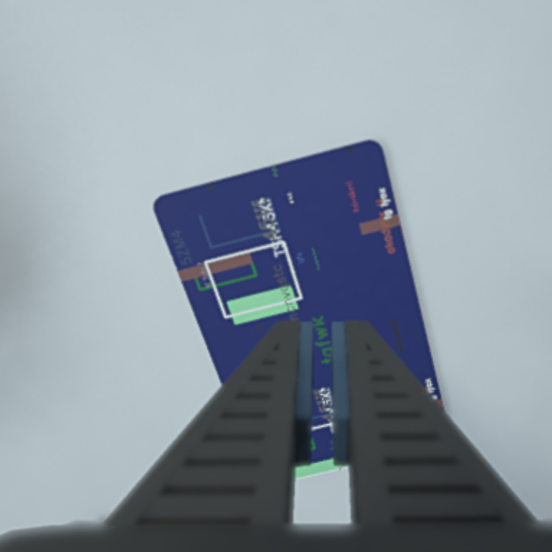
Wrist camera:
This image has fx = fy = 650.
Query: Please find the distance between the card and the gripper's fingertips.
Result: 4.2 cm.
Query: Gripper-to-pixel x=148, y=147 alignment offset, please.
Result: Left by 3.8 cm; up by 2.6 cm.
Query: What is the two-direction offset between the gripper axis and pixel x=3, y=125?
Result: Left by 6.9 cm; up by 3.1 cm.
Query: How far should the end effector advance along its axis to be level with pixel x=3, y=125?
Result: 4.2 cm.
